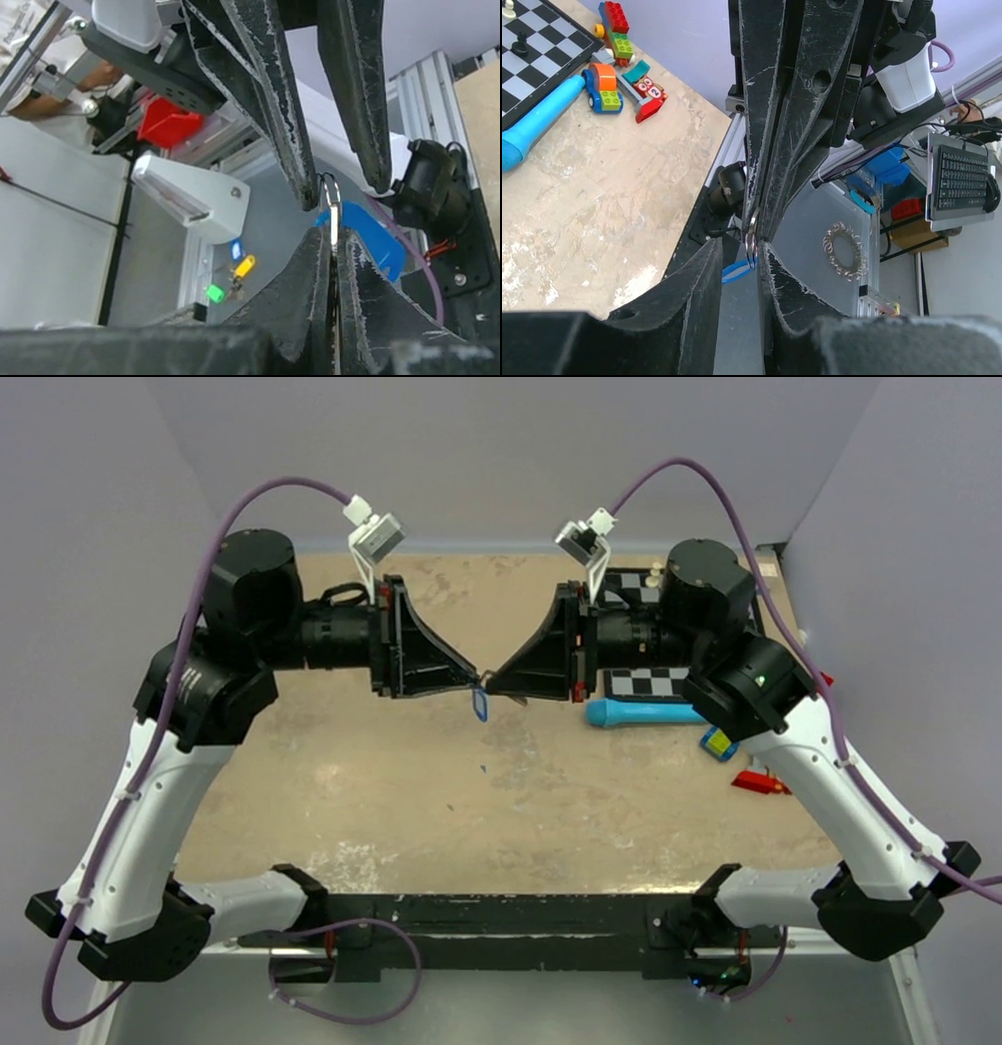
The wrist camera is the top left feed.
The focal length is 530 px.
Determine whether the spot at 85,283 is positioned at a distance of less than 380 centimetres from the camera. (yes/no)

Yes

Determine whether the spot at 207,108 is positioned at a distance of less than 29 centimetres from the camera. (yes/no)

No

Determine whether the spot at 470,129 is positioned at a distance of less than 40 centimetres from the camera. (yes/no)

No

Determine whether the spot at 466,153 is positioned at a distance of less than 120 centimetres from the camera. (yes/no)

Yes

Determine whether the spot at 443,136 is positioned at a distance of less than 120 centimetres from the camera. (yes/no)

Yes

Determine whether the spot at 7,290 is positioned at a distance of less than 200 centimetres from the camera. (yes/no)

No

